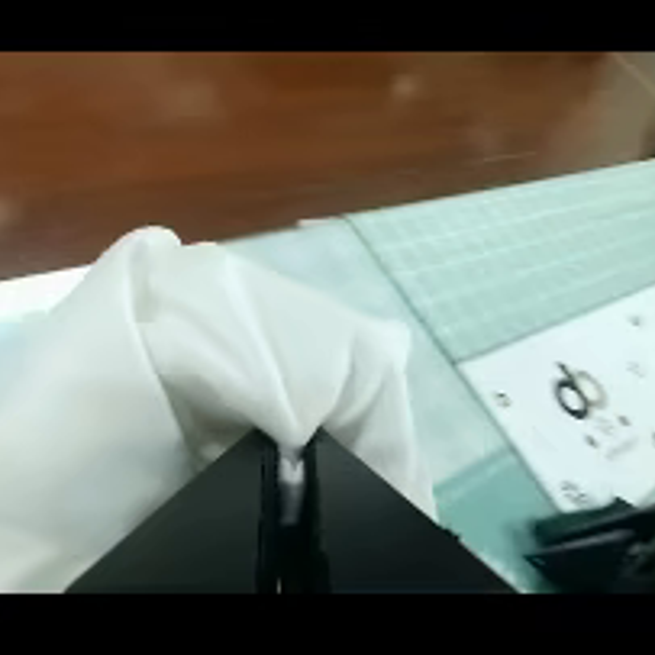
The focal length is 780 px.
Prompt: The surface at (643,298) and the surface at (527,382): distance (centimeters)? Leave out the unit.
Response: 41.0

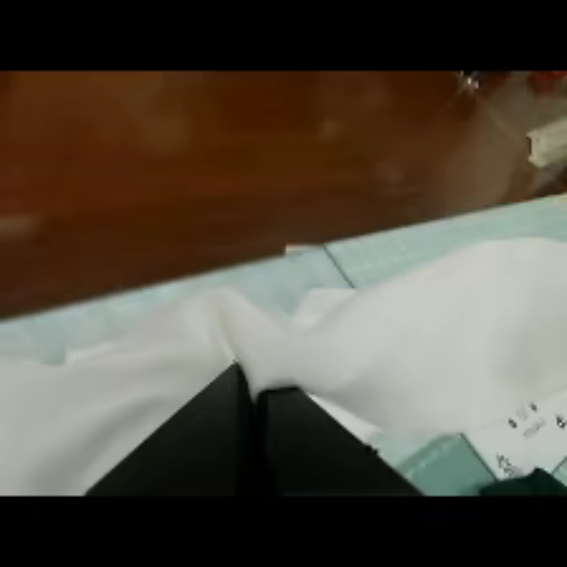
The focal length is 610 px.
Prompt: The surface at (537,474) and the surface at (454,459): distance (centimeters)? Leave out the unit.
Response: 15.7

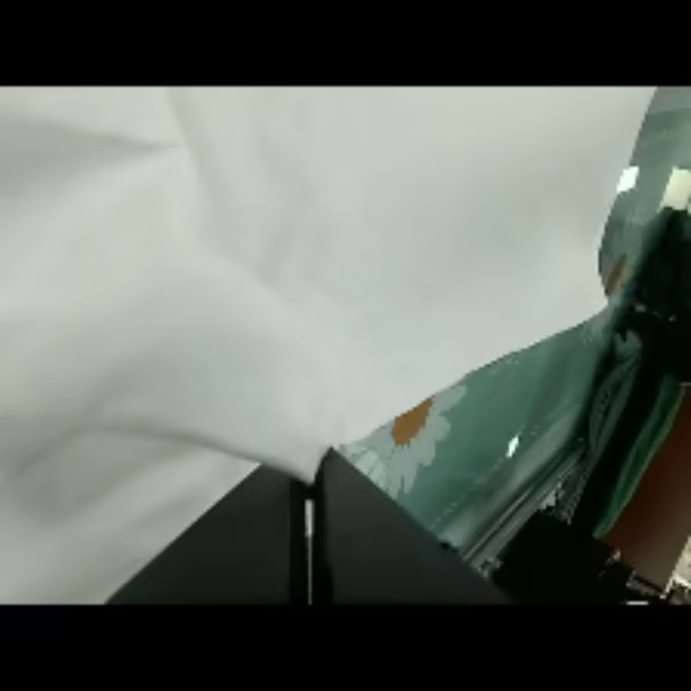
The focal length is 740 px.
Prompt: The surface at (522,498) and the surface at (488,473): distance (centimeters)? Leave out the unit.
Response: 12.5

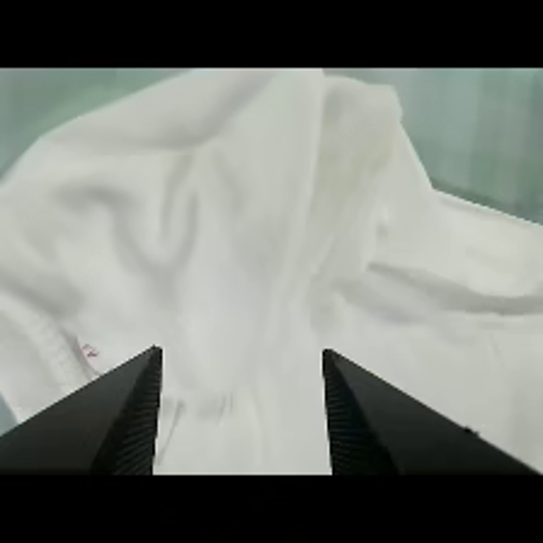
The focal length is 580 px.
Prompt: The surface at (100,187) and the surface at (267,202): distance (centimeters)? Leave out the unit.
Response: 8.9

